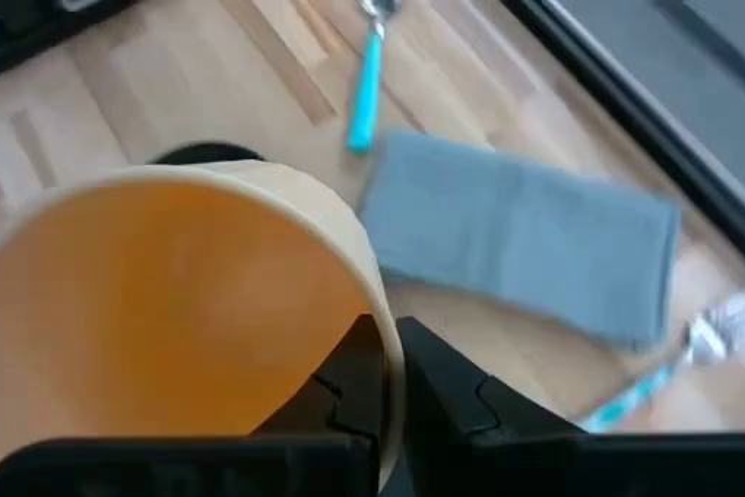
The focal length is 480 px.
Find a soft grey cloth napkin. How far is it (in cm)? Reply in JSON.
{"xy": [503, 228], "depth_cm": 35.3}
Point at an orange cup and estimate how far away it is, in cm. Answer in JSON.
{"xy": [161, 297], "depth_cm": 13.9}
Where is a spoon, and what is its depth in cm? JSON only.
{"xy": [365, 107], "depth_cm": 38.8}
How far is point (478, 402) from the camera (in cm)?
6.6
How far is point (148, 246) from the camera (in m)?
0.126
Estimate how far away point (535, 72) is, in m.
0.406
